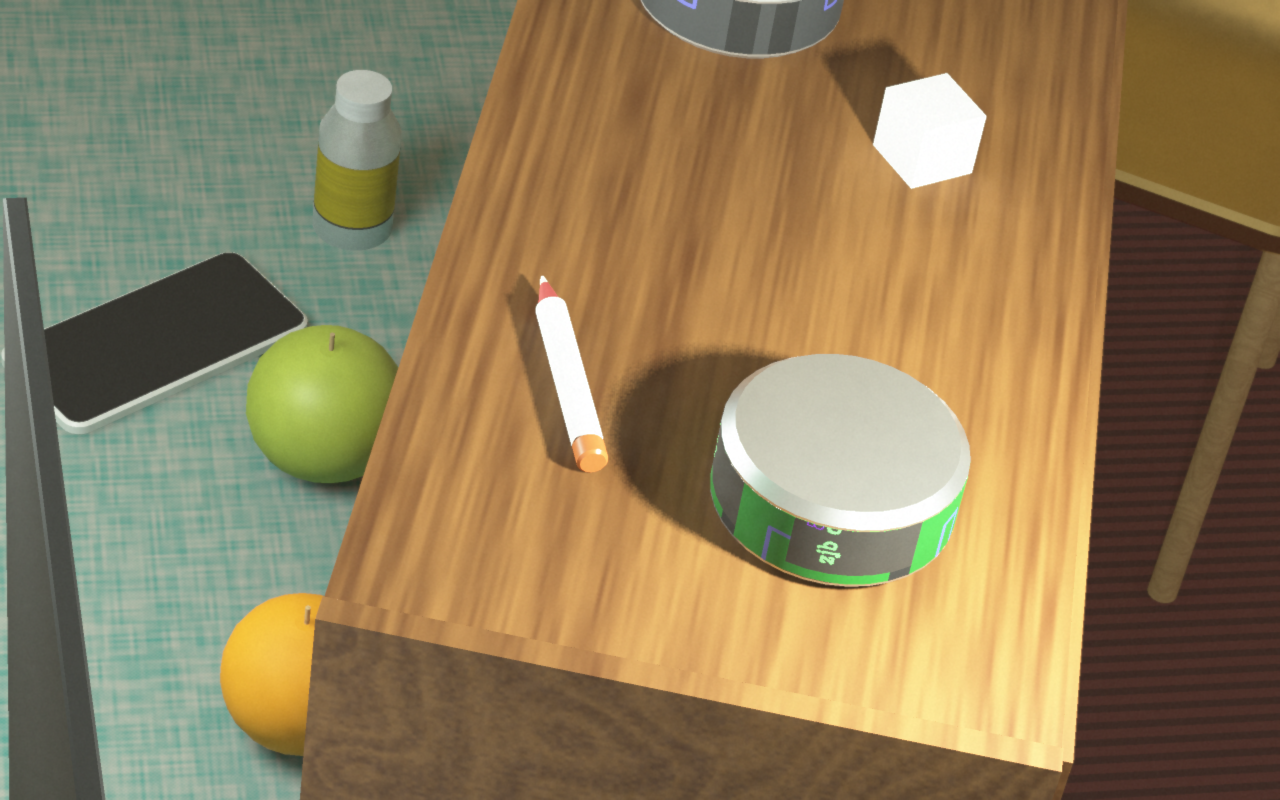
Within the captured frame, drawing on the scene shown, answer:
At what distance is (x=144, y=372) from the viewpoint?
5.422 feet

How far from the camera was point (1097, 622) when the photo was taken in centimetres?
295.9

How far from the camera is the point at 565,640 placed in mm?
1025

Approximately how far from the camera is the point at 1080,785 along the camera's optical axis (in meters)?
2.807

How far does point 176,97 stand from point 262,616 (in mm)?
476

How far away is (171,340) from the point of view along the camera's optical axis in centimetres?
167.3

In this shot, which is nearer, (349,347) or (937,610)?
(937,610)

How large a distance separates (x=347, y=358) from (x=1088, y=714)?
1.436 m

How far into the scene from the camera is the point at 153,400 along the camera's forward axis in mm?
1645

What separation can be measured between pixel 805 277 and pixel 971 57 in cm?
16.6

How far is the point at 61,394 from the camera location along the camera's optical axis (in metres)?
1.633

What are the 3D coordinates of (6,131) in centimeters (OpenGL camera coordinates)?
(-35.9, 15.2, -179.4)

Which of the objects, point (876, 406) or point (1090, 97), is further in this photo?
point (1090, 97)

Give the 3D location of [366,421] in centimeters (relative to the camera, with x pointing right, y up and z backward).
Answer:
(-13.6, -1.1, -157.8)

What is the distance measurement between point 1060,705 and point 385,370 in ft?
2.066

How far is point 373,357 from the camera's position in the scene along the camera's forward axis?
62.64 inches

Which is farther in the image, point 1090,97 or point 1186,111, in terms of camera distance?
point 1186,111
